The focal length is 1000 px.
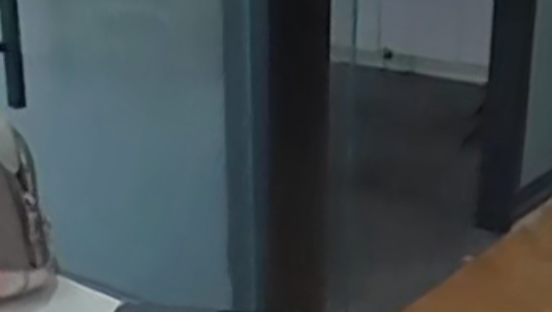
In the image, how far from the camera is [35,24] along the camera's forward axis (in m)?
2.02

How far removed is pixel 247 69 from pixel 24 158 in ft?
2.54

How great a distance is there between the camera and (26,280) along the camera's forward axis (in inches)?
29.87

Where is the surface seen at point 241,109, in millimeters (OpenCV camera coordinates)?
(-55, -73, 1554)

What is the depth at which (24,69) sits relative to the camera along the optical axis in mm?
2085

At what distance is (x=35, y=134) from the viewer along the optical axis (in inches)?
91.39

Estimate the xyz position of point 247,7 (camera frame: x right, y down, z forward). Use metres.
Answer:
(-0.040, -0.208, 1.403)

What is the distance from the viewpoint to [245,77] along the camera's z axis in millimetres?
1519

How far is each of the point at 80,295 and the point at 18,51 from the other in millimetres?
1371

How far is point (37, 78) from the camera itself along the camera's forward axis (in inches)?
82.67

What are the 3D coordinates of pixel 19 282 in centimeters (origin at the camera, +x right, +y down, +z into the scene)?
(-19.8, 9.8, 75.8)

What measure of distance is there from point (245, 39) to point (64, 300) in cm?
75.3

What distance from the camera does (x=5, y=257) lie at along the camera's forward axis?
748mm

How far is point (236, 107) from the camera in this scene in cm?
157.2

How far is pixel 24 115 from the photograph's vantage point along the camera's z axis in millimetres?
2189

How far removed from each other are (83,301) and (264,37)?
0.77 meters
